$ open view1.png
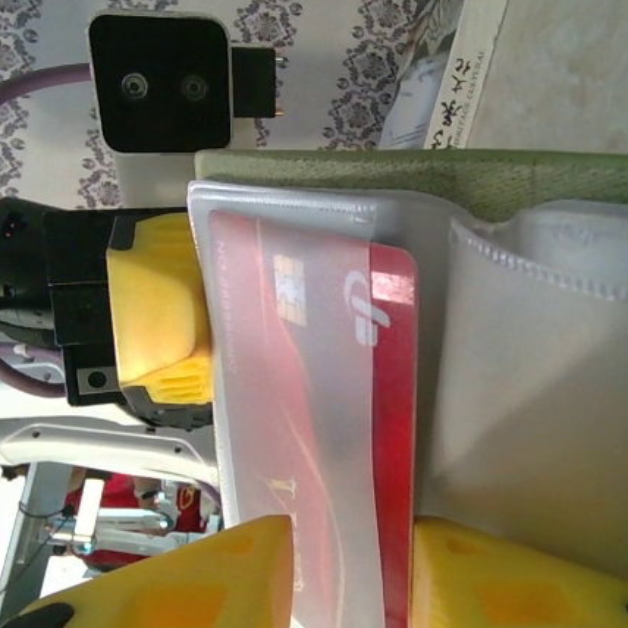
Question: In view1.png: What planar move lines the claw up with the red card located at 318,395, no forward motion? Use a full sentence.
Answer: In the wrist camera view, aligning the jaws with the red card located at 318,395 takes a move of 0.5 cm to the left and 2.0 cm up.

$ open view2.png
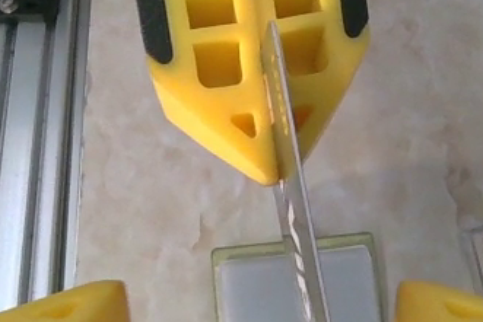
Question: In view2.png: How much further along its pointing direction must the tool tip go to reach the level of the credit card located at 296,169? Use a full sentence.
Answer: The forward distance from the fingertips along the gripper's axis to the credit card located at 296,169 is 2.4 cm.

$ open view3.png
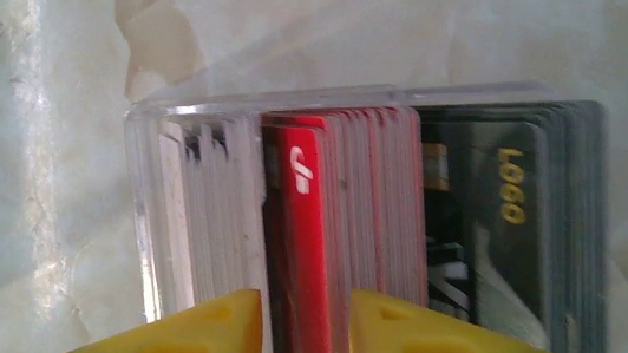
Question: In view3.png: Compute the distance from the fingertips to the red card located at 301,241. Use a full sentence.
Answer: The red card located at 301,241 lies roughly 1.6 cm from the fingertips.

